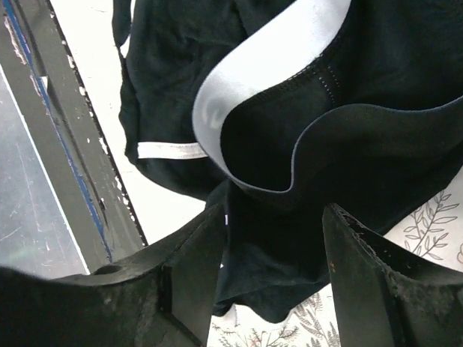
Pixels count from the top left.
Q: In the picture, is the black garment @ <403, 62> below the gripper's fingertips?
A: No.
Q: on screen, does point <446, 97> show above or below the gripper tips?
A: Above.
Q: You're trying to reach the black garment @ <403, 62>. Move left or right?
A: right
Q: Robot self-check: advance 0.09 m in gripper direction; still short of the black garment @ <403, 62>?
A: No.
